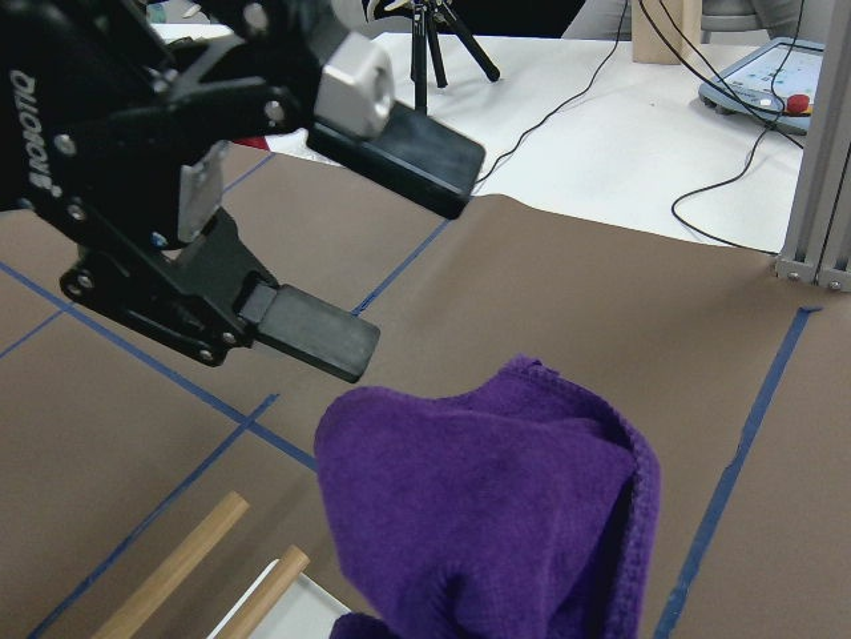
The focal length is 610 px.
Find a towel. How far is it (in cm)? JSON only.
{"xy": [503, 526], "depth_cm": 15.2}
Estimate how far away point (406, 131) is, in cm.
17.2
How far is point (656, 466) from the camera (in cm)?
16.8
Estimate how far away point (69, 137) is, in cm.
17.7
